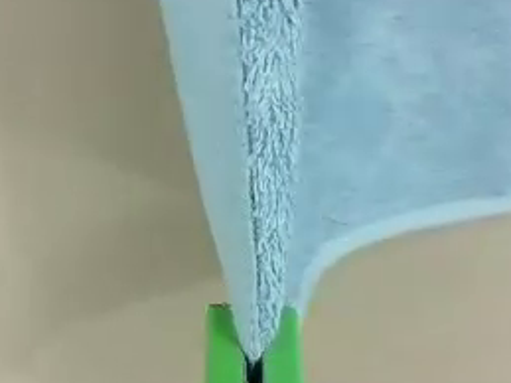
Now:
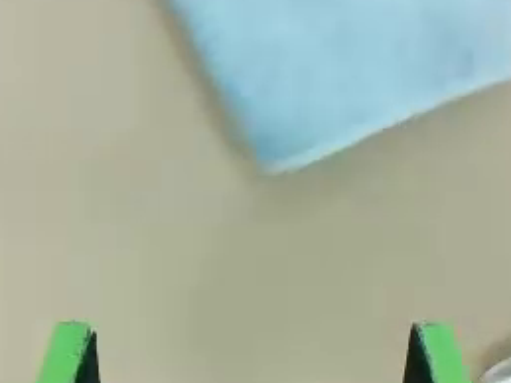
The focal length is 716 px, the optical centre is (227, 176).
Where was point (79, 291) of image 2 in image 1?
[171, 303]
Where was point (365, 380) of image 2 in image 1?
out of view
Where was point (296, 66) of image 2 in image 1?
out of view
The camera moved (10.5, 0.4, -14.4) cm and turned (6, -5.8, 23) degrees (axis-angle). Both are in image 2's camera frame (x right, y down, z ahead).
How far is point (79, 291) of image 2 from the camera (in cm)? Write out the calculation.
Match in image 1: (171, 303)
Lens distortion: small
Corrected for the turn = (171, 303) rotated by (-6, 5.8, -23) degrees = (312, 378)
Shift in x = 312 - 79 = 233 px
Pixels from centre = 312 - 227 = 85 px
Depth = (focal length × move right - pixels from centre × move ahead) / shift = (716 × 10.5 - 85 × (-14.4)) / 233 = (7518 - (-1224)) / 233 = 8742 / 233 = 37.5 cm
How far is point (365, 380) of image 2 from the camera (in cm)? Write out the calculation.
Match in image 1: out of view, so can't triangulate
Depth ≈ 41.0 cm
